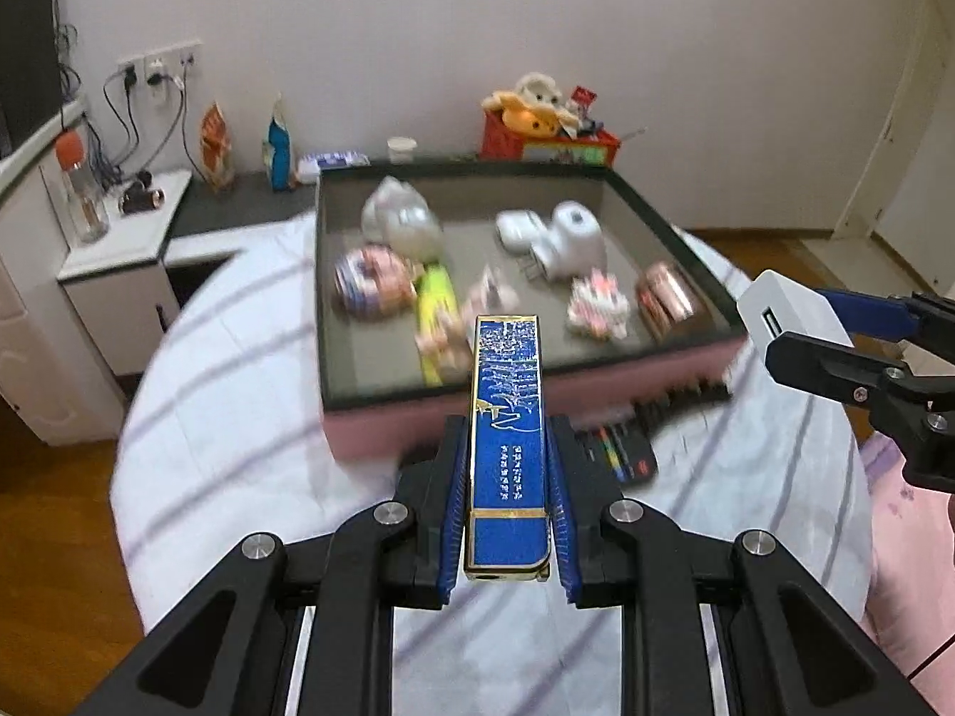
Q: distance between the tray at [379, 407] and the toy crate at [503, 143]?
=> about 99.3 centimeters
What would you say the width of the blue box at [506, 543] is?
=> about 1.8 centimeters
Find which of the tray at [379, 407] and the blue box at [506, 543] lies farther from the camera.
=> the tray
